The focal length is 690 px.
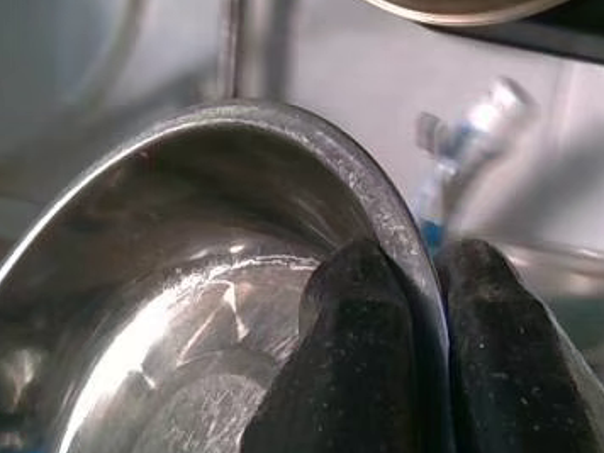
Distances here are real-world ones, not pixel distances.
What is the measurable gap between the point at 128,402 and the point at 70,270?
3.8 centimetres

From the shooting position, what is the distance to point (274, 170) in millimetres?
141

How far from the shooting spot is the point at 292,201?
147mm

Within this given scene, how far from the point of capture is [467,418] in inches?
2.59

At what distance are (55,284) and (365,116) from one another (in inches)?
12.78

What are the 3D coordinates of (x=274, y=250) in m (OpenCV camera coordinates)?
(-0.006, 0.006, 0.168)

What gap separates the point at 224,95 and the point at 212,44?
4.6 centimetres

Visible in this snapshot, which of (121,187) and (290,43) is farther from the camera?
(290,43)

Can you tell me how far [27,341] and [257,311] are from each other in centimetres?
6.9

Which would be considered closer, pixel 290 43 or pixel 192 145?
pixel 192 145

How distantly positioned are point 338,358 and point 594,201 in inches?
16.84

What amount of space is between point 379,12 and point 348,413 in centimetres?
43.5

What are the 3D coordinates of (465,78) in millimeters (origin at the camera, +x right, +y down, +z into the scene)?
(111, -100, 455)

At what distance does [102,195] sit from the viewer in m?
0.173

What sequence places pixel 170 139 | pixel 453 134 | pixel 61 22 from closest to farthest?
pixel 170 139 < pixel 453 134 < pixel 61 22

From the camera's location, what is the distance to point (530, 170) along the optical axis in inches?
17.91

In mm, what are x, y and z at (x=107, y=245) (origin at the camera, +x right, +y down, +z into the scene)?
(-51, 5, 184)

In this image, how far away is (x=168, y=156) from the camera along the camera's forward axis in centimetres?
16.0

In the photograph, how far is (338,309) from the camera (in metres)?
0.075

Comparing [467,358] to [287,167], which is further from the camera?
[287,167]

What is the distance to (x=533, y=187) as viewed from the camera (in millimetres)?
456

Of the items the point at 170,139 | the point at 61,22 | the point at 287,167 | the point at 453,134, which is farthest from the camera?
the point at 61,22

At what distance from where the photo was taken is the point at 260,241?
17.0cm
